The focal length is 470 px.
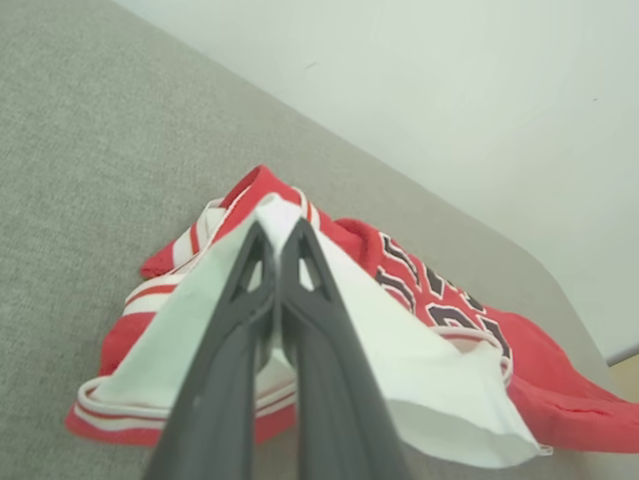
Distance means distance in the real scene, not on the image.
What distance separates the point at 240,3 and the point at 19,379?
51.3 centimetres

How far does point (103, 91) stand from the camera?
0.27 metres

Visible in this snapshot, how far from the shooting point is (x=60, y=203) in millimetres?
203

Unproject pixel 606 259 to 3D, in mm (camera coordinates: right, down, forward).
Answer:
(596, 39, 1017)

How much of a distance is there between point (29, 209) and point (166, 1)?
43.3 centimetres

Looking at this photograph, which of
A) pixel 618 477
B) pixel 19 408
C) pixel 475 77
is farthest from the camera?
pixel 475 77

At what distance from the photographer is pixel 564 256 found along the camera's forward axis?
0.99 meters

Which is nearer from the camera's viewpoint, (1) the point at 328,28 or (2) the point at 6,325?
(2) the point at 6,325

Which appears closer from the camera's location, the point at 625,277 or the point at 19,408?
the point at 19,408

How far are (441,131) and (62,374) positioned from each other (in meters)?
0.67

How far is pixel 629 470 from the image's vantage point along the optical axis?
1.489 ft

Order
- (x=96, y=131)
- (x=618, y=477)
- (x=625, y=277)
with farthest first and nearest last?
1. (x=625, y=277)
2. (x=618, y=477)
3. (x=96, y=131)

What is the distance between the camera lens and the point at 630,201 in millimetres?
907

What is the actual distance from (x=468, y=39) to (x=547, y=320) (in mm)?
373

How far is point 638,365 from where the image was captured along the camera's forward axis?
1339 mm

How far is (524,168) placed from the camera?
808 millimetres

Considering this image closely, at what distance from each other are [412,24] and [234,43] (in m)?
0.23

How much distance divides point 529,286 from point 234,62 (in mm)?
461

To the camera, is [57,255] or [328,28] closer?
[57,255]

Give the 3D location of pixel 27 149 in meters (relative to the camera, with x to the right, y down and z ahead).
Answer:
(-0.141, -0.043, 0.206)

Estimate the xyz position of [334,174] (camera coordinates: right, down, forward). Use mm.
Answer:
(13, -59, 412)

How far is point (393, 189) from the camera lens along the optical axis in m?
0.48

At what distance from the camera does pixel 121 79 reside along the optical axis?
0.29 m
